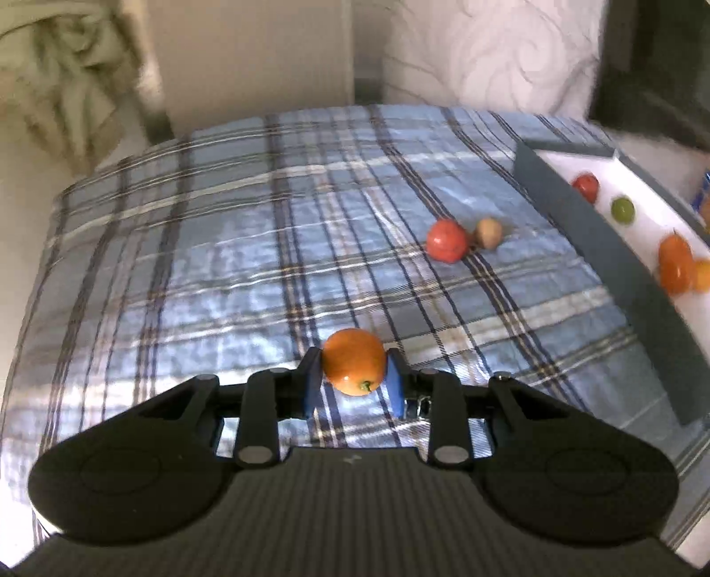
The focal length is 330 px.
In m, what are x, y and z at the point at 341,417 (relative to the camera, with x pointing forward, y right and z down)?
(0.156, -0.007, 0.069)

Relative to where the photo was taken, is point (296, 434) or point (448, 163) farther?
point (448, 163)

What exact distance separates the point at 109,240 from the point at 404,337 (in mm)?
298

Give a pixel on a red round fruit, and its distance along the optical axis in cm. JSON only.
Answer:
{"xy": [447, 241], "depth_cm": 21.3}

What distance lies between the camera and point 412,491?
51 millimetres

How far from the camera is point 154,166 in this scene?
0.33m

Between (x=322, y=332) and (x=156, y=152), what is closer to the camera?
(x=322, y=332)

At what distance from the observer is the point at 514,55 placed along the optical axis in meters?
0.48

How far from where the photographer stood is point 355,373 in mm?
135

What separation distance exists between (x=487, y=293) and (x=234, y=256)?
18.3 cm

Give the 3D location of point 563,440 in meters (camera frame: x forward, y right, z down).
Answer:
(0.058, 0.047, 0.037)

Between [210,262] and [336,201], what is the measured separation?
11.8 centimetres

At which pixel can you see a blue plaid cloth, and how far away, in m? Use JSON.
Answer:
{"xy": [231, 249], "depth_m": 0.247}

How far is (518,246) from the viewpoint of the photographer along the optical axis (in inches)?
9.31

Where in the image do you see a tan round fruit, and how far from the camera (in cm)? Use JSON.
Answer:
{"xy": [488, 232], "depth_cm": 22.7}

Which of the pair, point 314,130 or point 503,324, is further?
point 314,130

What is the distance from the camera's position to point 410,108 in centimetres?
39.7

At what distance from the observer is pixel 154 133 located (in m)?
0.42

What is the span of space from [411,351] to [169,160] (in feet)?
1.12

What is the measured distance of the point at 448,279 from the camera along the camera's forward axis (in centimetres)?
21.6

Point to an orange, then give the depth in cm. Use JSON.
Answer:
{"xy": [354, 361], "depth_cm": 13.5}
